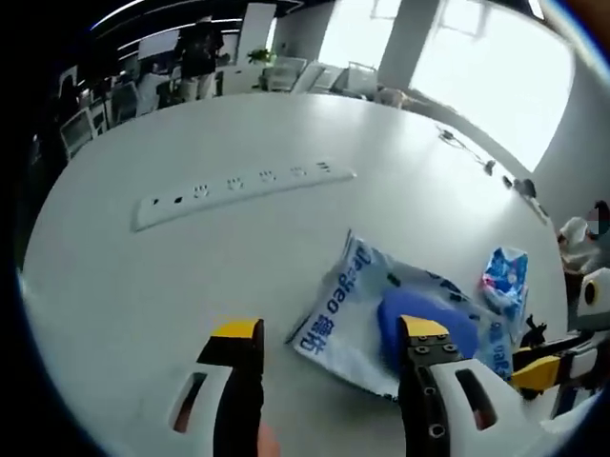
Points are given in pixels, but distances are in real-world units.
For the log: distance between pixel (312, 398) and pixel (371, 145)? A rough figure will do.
My estimate is 17 inches.
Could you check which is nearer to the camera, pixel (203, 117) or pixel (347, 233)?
Pixel (347, 233).
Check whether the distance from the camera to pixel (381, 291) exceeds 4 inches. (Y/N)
Y
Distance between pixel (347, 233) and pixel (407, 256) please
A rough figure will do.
That's roughly 3 inches.
